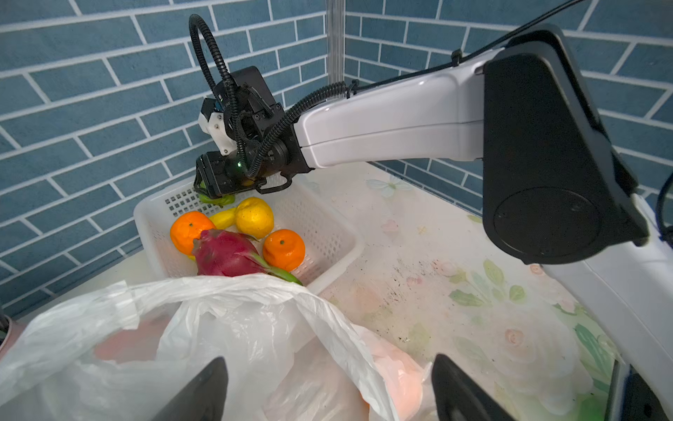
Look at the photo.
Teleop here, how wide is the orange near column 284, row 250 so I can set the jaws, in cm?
about 7.5 centimeters
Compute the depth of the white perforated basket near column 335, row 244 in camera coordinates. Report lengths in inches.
about 16.0 inches
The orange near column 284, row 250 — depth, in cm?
about 41.1 centimeters
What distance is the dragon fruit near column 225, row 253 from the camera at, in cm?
about 36.4 centimeters
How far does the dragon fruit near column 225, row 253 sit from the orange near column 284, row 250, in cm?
about 9.4 centimeters
